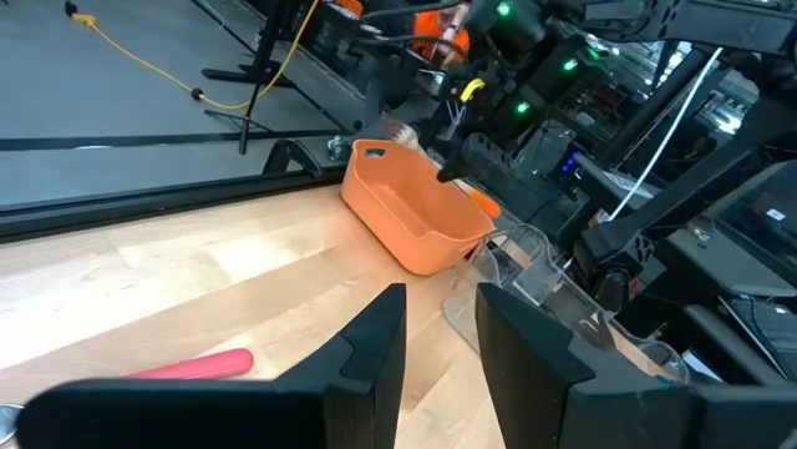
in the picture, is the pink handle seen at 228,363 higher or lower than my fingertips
Lower
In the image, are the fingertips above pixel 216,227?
No
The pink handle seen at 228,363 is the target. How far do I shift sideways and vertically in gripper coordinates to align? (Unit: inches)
Left 5.5 inches, down 5.6 inches
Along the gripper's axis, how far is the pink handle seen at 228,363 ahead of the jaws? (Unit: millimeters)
151 millimeters
